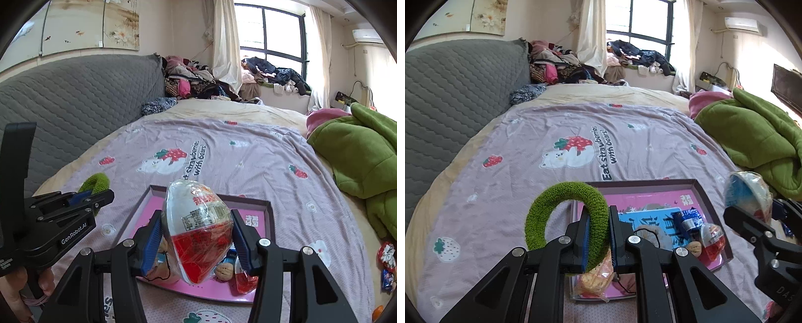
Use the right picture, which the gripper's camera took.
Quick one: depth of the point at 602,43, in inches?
67.0

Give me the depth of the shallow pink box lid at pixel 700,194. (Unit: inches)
12.5

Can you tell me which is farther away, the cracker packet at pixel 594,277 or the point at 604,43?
point at 604,43

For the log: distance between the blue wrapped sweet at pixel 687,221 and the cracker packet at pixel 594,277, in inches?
7.8

